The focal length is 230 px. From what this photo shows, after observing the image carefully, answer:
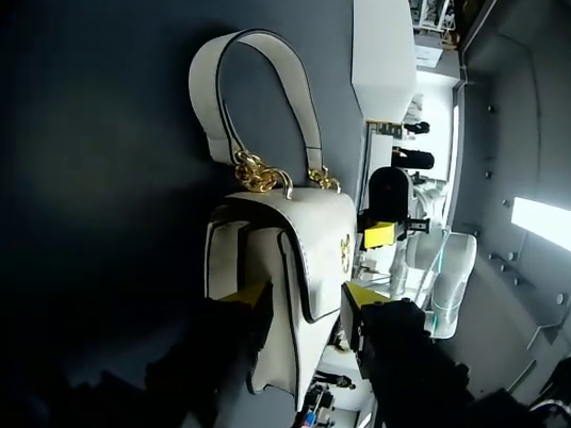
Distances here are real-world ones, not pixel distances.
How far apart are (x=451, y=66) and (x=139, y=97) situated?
5886 millimetres

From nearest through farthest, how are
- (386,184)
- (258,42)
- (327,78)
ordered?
1. (258,42)
2. (327,78)
3. (386,184)

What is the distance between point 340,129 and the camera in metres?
0.397

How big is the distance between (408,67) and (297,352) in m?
0.540

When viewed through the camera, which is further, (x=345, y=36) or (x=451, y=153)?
(x=451, y=153)

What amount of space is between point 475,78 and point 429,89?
4.251 ft

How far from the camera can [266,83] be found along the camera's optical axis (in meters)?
0.142

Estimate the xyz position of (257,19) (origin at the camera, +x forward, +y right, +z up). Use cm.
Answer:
(10.9, -2.3, 13.0)

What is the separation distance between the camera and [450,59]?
3150mm

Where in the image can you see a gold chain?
(262, 175)

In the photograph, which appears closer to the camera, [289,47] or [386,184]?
[289,47]

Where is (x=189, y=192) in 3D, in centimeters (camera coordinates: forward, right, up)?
(10.2, -4.7, 1.0)

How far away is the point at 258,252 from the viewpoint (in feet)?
0.332

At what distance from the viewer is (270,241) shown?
3.94 inches

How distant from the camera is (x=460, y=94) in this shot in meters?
3.563

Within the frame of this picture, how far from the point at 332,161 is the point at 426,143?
5342 millimetres

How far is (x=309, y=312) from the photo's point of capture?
10.2 cm

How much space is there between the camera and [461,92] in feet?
11.546
